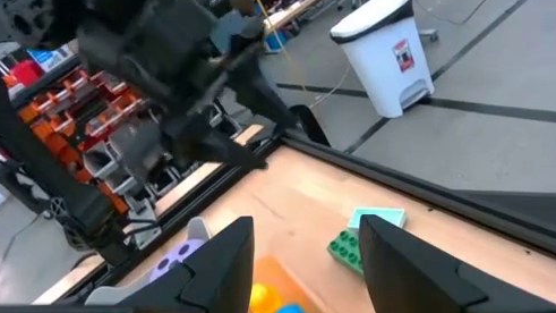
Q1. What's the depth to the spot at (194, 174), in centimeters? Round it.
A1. The camera is 82 centimeters from the spot at (194, 174).

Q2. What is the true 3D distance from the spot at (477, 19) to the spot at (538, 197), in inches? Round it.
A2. roughly 92 inches

